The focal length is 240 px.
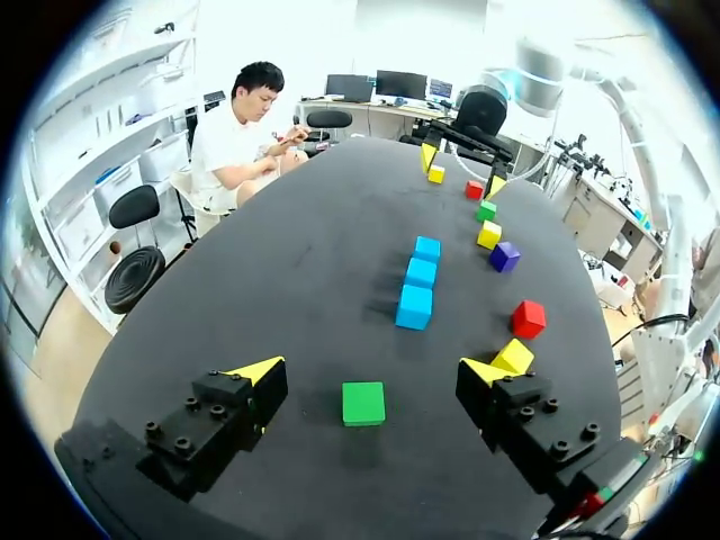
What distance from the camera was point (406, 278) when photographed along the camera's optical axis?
9.74 inches

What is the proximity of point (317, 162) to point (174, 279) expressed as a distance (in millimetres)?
430

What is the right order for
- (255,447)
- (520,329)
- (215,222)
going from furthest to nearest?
(215,222) → (520,329) → (255,447)

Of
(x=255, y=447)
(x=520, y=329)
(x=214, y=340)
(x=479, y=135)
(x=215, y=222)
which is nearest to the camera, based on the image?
(x=255, y=447)

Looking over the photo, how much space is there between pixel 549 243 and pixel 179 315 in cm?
63.0

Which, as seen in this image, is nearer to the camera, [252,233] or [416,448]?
[416,448]

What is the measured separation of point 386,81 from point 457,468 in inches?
128.80

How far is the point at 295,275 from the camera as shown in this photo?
10.79 inches

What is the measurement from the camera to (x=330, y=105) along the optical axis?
220.3 cm

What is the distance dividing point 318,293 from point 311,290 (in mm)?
10

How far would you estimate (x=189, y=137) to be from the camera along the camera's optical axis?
3.400ft

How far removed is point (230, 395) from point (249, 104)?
1.17 metres

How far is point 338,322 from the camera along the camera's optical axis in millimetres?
235

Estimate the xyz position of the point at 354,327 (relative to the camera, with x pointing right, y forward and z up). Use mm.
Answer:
(-16, 232, -53)

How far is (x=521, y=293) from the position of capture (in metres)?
0.28

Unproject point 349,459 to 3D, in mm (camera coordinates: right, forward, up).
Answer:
(-17, 144, -144)

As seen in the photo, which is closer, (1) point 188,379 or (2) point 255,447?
(2) point 255,447

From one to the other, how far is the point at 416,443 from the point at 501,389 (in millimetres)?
137

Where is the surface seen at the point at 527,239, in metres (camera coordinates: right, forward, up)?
(0.300, 0.381, 0.069)

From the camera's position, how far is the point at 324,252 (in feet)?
1.00

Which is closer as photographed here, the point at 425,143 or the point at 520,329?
the point at 520,329

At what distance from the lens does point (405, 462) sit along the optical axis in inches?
5.64

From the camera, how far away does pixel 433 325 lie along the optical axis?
0.24 metres
